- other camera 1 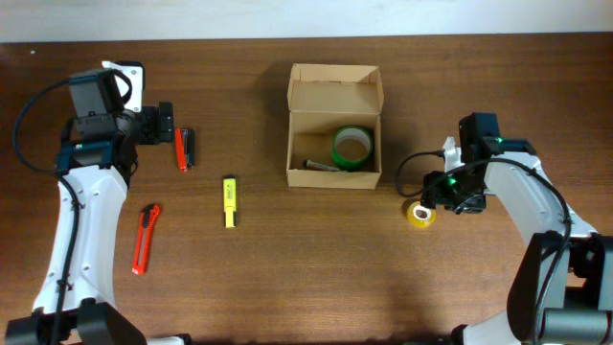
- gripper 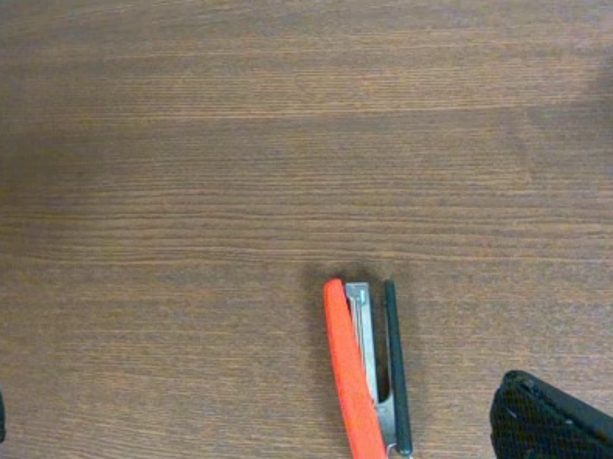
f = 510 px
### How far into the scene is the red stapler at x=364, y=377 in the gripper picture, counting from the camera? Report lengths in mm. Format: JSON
{"estimate_mm": 277}

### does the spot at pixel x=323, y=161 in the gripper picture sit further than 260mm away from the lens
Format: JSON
{"estimate": true}

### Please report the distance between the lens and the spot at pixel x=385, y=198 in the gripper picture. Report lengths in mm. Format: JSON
{"estimate_mm": 329}

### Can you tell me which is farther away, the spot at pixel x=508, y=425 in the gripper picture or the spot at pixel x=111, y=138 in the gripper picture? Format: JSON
{"estimate": "spot at pixel x=111, y=138 in the gripper picture"}

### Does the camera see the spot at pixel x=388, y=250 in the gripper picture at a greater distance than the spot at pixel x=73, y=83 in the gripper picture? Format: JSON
{"estimate": false}

